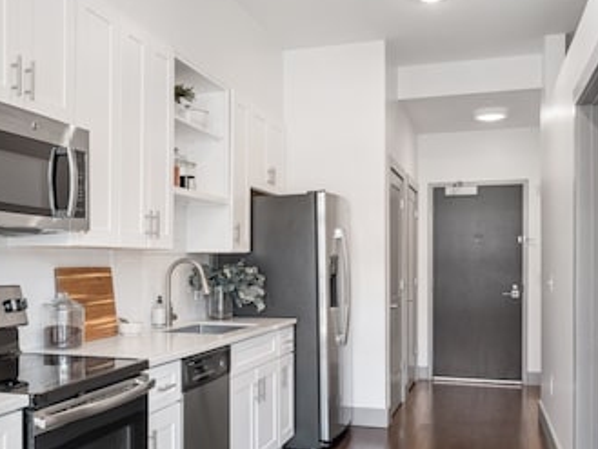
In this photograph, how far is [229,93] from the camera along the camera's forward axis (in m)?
4.37

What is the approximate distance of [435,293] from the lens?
8271 mm

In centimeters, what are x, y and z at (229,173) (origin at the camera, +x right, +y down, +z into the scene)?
(-42, -30, 434)

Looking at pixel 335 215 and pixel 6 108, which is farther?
pixel 335 215

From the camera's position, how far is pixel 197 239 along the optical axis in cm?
437

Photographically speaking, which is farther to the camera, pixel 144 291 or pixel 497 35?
pixel 497 35

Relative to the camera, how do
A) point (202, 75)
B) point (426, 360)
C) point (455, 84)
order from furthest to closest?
1. point (426, 360)
2. point (455, 84)
3. point (202, 75)

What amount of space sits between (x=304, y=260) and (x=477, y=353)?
3876mm

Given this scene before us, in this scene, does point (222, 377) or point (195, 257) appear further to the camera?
point (195, 257)

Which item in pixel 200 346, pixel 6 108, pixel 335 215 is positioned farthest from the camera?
pixel 335 215

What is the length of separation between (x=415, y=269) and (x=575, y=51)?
4452mm

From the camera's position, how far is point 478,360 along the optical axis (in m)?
8.09

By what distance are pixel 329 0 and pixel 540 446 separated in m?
3.40

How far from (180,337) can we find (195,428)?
514 millimetres

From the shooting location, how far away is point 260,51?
543 centimetres

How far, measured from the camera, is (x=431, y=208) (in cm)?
835

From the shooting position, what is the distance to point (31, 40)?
7.94ft

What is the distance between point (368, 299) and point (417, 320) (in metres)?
2.61

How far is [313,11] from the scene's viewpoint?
511 centimetres

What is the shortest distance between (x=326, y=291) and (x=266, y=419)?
1.03 m

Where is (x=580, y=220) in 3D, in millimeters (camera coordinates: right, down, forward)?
(1371, -11, 3767)

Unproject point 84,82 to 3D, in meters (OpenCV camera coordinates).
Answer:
(-0.83, -0.55, 2.75)

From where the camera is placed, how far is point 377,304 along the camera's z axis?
18.7 feet
